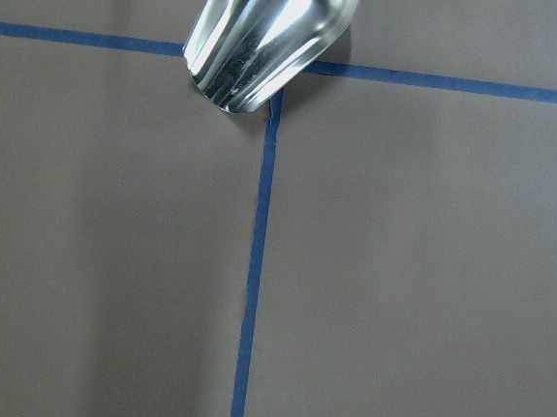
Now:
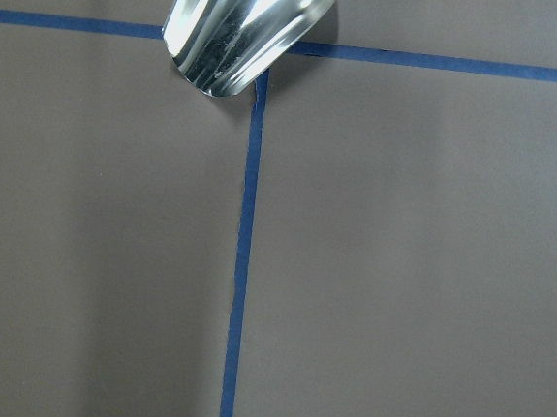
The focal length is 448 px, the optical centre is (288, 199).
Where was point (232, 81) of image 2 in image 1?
[248, 99]
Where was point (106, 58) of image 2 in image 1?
[127, 74]
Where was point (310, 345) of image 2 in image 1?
[319, 354]
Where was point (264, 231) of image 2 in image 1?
[277, 243]
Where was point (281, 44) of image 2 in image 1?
[296, 63]
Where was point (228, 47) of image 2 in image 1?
[245, 66]
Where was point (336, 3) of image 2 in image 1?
[350, 26]
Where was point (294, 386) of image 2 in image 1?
[303, 394]
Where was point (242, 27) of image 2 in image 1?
[259, 47]
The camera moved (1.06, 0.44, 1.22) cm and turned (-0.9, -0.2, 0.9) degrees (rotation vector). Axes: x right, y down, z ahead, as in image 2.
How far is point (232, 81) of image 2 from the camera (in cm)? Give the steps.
Same point in image 1: (248, 99)
Lens distortion: small
Without the rotation = (248, 99) rotated by (0.9, 0.2, -0.9) degrees = (248, 92)
Parallax in x = 248 - 232 = 16 px
Pixels from centre = 248 - 288 = -40 px
Depth = (focal length * move right - pixels from centre * move ahead) / parallax = (448 * 1.06 - (-40) * 1.22) / 16 = (474.88 - (-48.8)) / 16 = 523.68 / 16 = 32.7 cm
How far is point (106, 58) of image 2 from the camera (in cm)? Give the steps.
Same point in image 1: (127, 74)
Lens distortion: small
Without the rotation = (127, 74) rotated by (0.9, 0.2, -0.9) degrees = (126, 69)
Parallax in x = 126 - 106 = 20 px
Pixels from centre = 126 - 288 = -162 px
Depth = (focal length * move right - pixels from centre * move ahead) / parallax = (448 * 1.06 - (-162) * 1.22) / 20 = (474.88 - (-197.64)) / 20 = 672.52 / 20 = 33.6 cm
